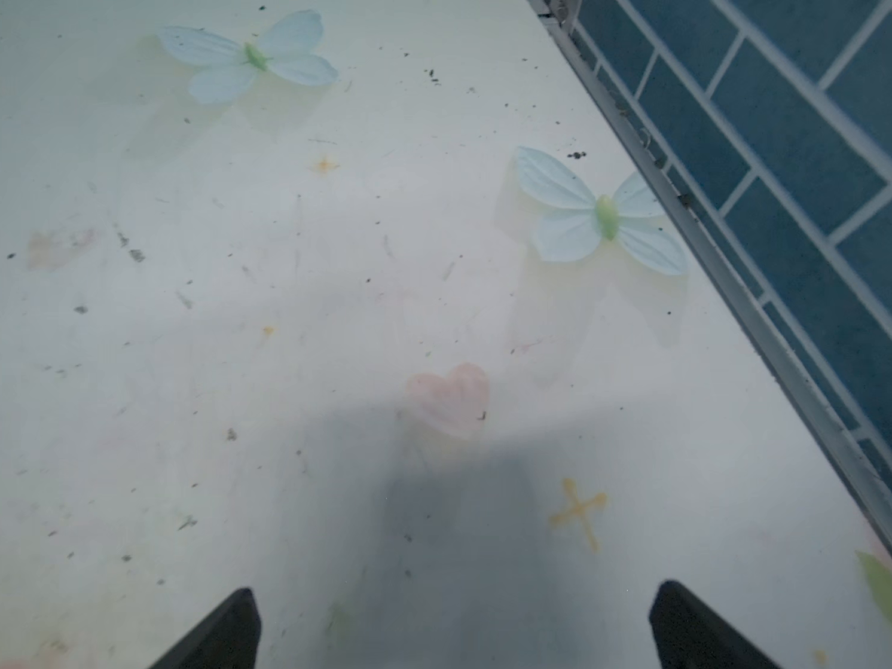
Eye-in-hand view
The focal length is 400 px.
From end to end, how long is the blue brick located at <818, 168>?
4.8 inches.
What is the depth value of the blue brick located at <818, 168>?
9.4 inches.
